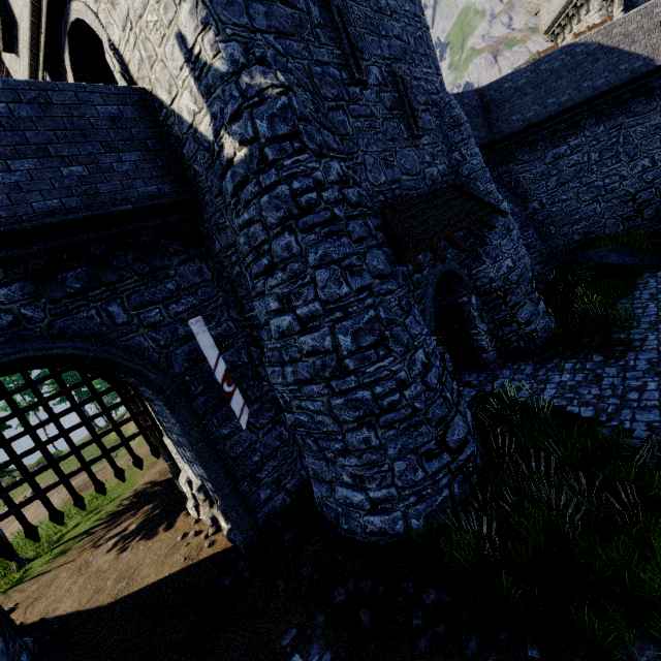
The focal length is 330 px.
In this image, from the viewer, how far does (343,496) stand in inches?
296

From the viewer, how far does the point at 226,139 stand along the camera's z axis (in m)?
6.43

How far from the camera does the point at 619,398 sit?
324 inches

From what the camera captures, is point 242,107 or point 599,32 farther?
point 599,32

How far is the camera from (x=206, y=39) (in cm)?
589

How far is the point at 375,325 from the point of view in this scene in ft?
20.8

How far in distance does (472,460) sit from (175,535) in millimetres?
9583

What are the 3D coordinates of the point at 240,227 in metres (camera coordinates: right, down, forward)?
(-1.94, -2.21, 7.10)

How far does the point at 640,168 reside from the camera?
53.5ft

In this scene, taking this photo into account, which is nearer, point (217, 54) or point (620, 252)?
point (217, 54)

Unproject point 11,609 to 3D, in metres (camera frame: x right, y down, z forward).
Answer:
(-9.96, 8.73, 10.33)

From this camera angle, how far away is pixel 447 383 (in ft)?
25.6

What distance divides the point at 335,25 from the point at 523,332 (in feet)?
36.1

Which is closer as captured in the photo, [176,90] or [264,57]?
[264,57]

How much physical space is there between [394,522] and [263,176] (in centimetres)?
739

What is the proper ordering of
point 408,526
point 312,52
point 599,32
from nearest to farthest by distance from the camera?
1. point 408,526
2. point 312,52
3. point 599,32

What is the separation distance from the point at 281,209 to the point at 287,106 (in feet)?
5.84

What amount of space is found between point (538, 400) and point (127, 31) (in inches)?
530

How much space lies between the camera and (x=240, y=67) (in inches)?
237

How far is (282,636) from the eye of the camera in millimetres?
6160

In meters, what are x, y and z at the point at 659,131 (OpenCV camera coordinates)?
(15.65, -9.46, 15.73)

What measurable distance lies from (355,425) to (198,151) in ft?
22.4

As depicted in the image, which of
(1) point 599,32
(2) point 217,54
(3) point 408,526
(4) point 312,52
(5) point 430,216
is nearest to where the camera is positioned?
(2) point 217,54
